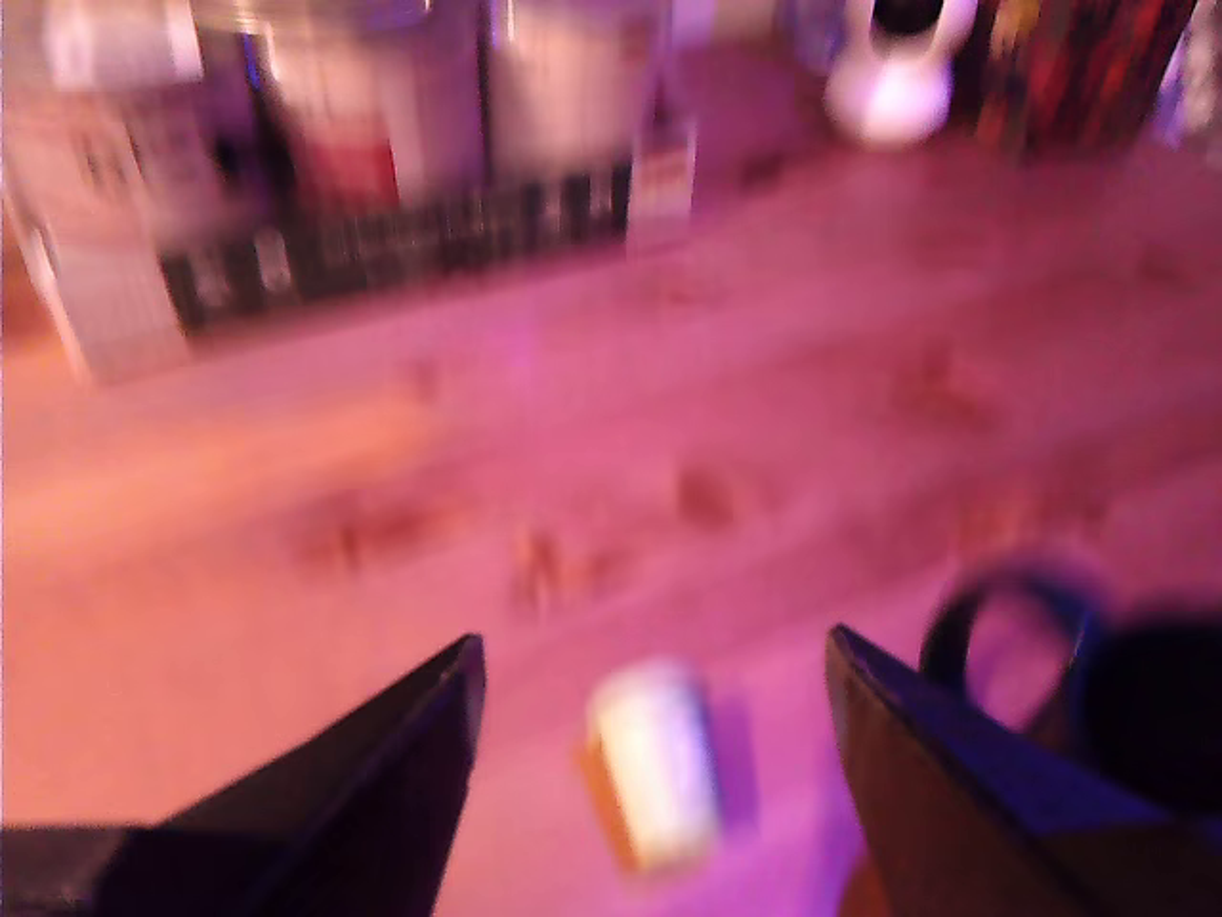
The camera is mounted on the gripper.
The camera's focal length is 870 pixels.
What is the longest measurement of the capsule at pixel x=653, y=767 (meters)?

I make the capsule at pixel x=653, y=767 about 0.060 m.

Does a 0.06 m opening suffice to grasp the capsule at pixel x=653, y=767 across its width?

Yes.

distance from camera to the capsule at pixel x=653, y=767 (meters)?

Looks like 0.225 m.

